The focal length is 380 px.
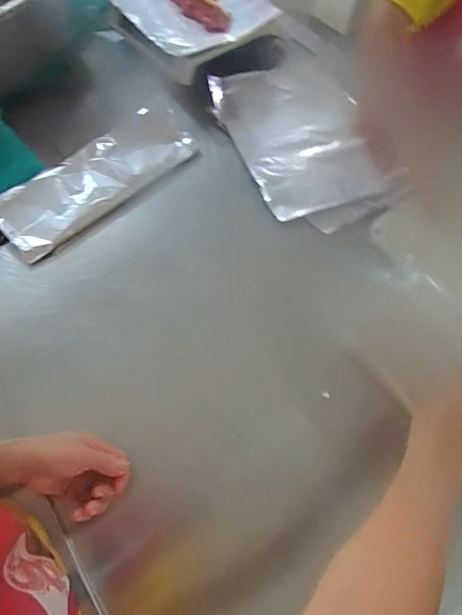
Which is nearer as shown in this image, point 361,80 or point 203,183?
point 203,183

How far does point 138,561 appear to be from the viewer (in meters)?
0.681

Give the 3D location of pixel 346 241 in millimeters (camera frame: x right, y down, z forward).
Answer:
(205, -118, 717)

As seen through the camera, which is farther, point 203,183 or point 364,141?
point 364,141

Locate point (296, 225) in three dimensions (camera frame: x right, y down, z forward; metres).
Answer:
(0.119, -0.153, 0.738)

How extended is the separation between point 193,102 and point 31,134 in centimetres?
46.1

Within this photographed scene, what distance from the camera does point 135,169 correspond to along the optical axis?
0.741m

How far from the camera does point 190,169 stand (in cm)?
77.8

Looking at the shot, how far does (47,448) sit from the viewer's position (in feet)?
1.510

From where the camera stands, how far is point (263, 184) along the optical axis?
0.771 metres

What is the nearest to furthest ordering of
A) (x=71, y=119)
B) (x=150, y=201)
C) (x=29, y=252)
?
(x=29, y=252), (x=150, y=201), (x=71, y=119)

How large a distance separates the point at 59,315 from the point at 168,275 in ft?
0.669

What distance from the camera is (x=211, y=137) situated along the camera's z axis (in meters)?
0.817

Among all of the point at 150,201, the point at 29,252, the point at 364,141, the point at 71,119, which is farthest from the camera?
the point at 71,119

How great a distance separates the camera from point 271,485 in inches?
27.07

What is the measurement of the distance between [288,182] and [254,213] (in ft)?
0.333

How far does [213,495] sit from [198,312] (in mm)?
336

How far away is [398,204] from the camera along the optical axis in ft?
2.560

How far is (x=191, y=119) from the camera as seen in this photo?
81.4cm

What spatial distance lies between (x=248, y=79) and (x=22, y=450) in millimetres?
902

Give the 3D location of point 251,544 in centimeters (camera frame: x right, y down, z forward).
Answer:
(3.3, 41.6, 67.9)

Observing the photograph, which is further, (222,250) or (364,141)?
(364,141)

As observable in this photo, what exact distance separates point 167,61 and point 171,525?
0.965 m
